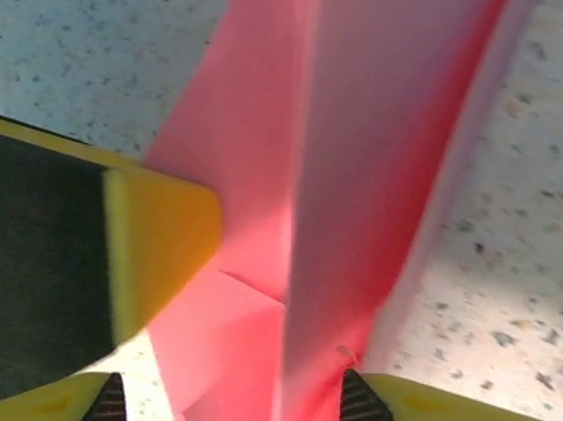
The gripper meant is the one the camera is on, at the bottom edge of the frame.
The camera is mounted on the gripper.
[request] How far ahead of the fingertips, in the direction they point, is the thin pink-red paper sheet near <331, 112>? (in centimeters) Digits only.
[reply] 6.4
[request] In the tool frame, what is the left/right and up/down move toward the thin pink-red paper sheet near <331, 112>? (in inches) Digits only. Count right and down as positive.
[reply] [+0.9, -1.0]
